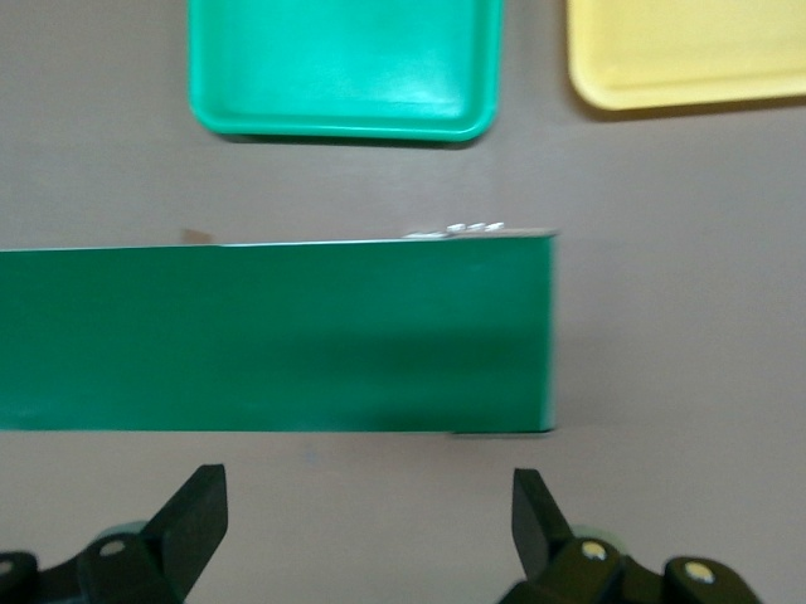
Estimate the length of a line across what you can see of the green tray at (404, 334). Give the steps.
Actual span ≈ 14.5 cm
Opposite edges: (276, 244), (276, 429)
Span in the image = 429 − 244 = 185 px
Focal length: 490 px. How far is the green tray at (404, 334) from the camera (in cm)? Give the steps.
Distance from the camera = focal length × actual span ÷ span in the image = 490 × 14.5 ÷ 185 = 38.4 cm
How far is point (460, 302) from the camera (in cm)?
36.5
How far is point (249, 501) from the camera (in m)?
0.47
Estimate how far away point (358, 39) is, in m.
0.41
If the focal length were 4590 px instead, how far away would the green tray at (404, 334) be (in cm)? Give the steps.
Distance from the camera = focal length × actual span ÷ span in the image = 4590 × 14.5 ÷ 185 = 359.8 cm
